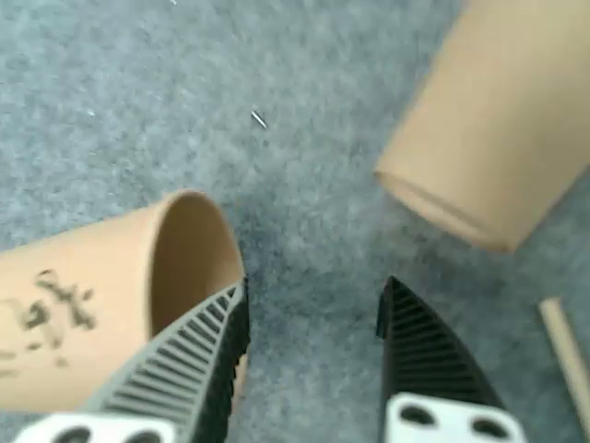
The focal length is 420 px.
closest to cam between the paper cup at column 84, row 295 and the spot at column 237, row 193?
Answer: the paper cup at column 84, row 295
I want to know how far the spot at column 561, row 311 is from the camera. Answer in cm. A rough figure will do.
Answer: 16cm
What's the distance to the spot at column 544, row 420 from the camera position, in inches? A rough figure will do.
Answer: 6in
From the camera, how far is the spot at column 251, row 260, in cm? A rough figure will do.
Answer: 17cm
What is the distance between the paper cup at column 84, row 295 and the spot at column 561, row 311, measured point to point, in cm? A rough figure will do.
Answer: 16cm
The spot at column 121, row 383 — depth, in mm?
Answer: 83mm
